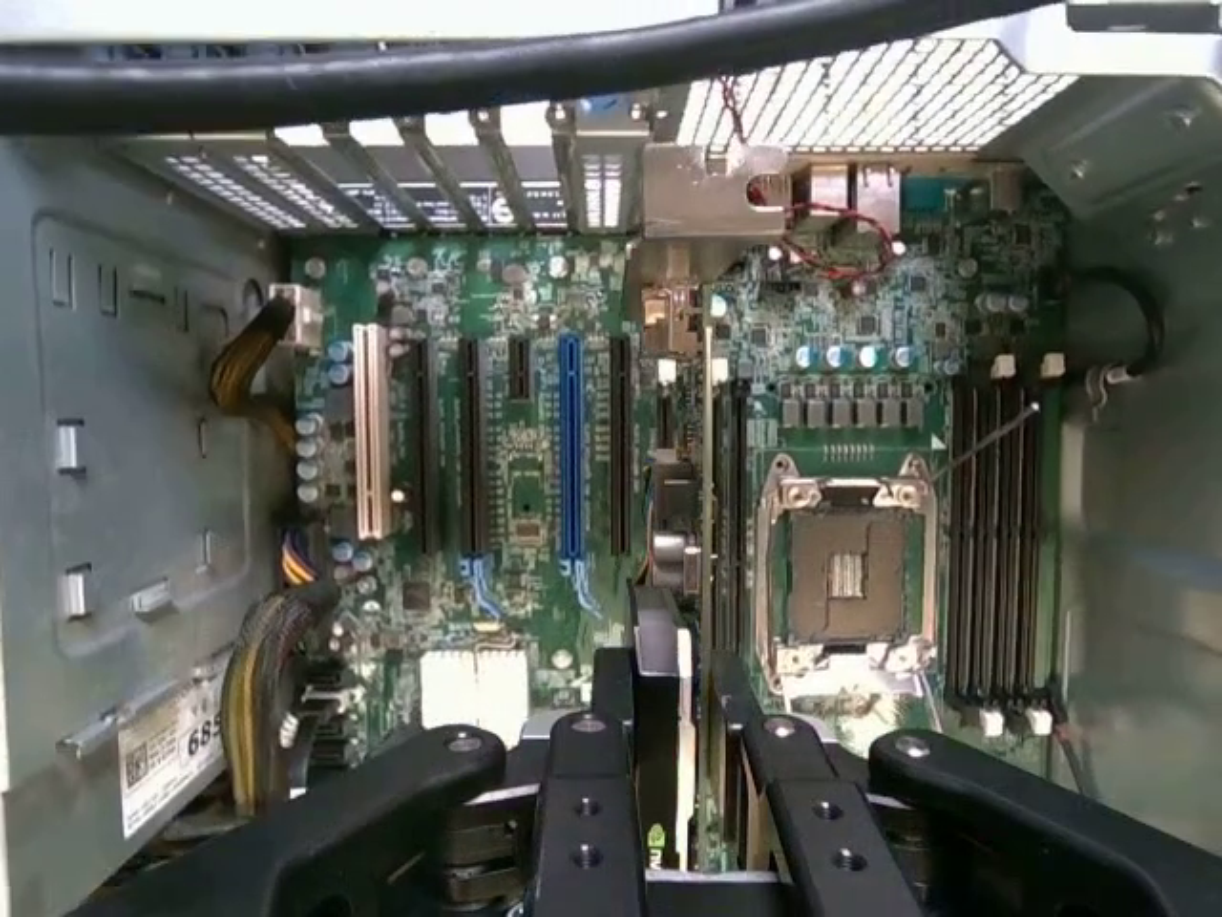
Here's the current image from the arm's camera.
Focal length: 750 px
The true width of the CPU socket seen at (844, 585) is eight centimetres.
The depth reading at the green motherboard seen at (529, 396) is thirty-one centimetres.
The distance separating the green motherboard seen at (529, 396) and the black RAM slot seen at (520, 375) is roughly one centimetre.
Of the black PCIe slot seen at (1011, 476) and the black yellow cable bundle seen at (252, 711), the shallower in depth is the black yellow cable bundle.
